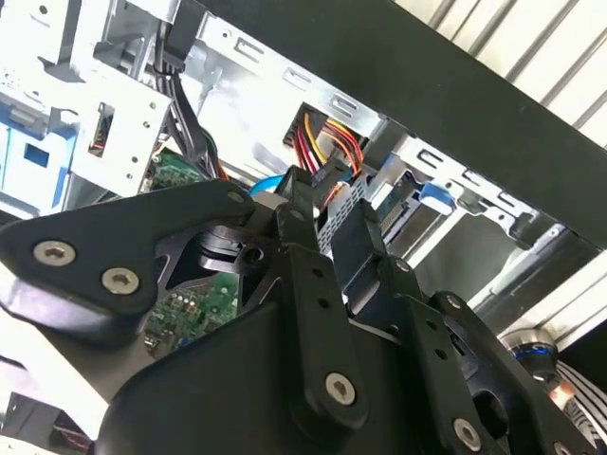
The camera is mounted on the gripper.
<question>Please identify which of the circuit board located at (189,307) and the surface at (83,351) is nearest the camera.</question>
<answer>surface at (83,351)</answer>
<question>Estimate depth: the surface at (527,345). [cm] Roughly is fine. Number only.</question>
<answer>45</answer>
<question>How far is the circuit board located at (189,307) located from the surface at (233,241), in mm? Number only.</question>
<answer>354</answer>
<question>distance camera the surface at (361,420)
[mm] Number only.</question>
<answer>60</answer>
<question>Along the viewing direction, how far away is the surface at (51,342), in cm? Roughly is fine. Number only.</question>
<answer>6</answer>
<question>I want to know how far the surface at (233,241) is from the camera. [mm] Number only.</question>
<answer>107</answer>
